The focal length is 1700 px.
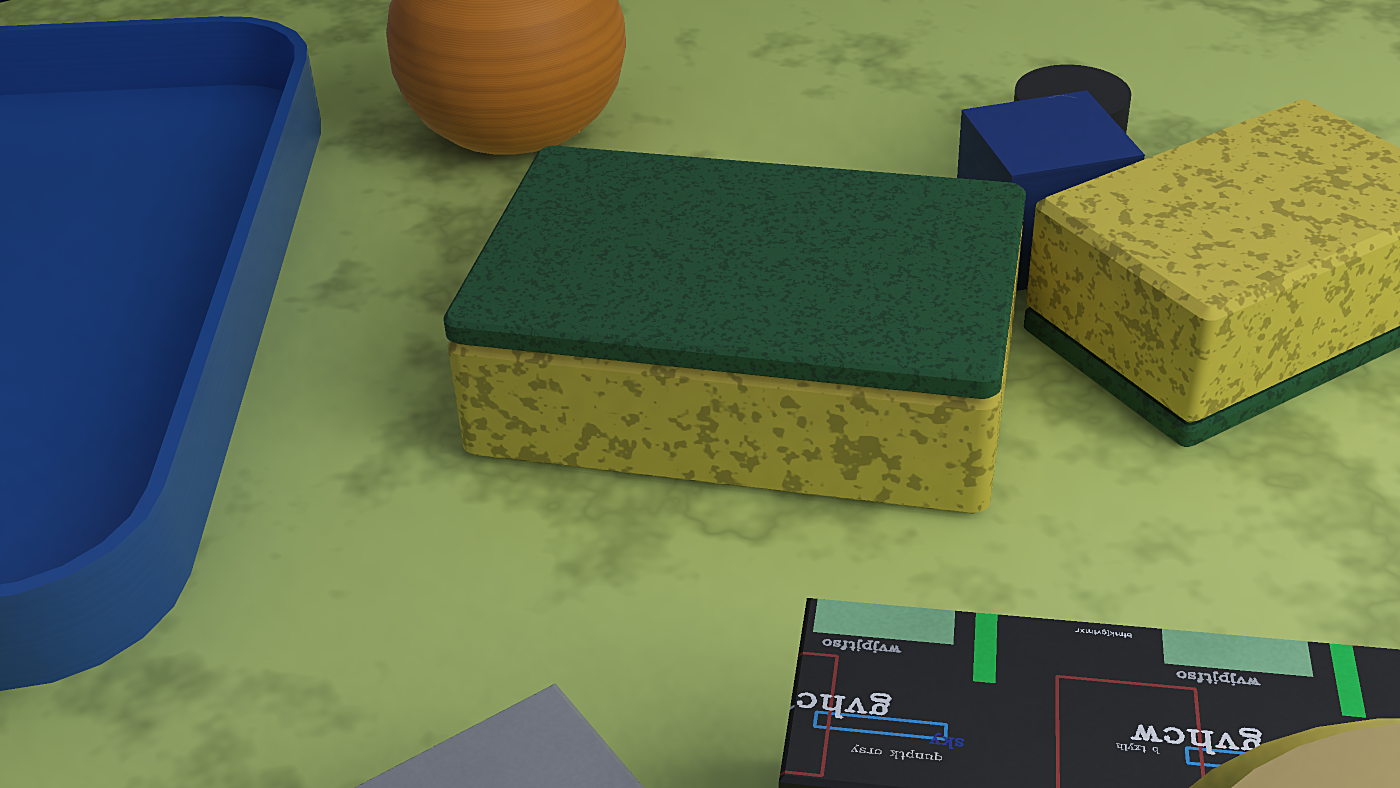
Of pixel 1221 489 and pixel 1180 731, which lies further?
pixel 1221 489

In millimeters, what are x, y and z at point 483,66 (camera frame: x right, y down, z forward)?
(-56, -84, 438)

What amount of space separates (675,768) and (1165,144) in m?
0.252

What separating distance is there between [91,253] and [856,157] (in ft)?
0.669

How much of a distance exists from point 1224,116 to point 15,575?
337mm

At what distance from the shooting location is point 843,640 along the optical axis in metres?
0.270

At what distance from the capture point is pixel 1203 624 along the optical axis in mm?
327

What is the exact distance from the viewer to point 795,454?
0.351 metres

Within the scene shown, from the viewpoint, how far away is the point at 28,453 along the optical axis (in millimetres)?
375

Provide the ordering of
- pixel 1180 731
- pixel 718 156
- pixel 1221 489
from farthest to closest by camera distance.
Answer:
pixel 718 156 → pixel 1221 489 → pixel 1180 731

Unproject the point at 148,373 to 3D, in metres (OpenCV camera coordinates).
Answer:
(-0.128, -0.005, 0.397)

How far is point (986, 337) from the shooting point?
34.0cm

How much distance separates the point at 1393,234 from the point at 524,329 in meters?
0.187

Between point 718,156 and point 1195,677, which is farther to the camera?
point 718,156

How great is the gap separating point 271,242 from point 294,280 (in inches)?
0.44

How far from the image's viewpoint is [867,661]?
10.48 inches

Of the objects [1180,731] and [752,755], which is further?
[752,755]

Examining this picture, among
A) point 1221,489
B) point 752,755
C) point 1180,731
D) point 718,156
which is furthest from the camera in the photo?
point 718,156

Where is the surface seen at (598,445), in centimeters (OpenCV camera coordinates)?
(-2.2, 1.1, 36.2)

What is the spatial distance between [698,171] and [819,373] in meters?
0.078

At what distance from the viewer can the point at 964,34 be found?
1.725 ft

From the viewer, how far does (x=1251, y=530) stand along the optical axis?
1.138ft

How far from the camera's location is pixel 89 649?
32.5 centimetres
